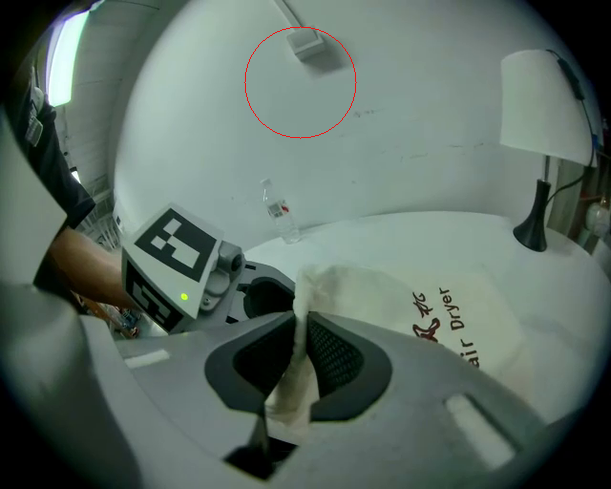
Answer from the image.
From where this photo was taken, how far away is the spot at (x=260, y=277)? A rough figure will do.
~16 cm

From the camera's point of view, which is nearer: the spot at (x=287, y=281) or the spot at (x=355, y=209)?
The spot at (x=287, y=281)

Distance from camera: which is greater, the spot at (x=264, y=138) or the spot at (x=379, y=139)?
The spot at (x=264, y=138)

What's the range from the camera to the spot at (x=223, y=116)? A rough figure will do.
~39 cm

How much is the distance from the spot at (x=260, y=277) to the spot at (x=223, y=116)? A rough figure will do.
~61 cm

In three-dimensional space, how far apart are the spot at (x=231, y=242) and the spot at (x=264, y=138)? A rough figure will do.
~56 cm

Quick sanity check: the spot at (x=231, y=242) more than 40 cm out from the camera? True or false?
True

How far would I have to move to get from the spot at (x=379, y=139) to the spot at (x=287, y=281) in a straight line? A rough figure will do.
~43 cm

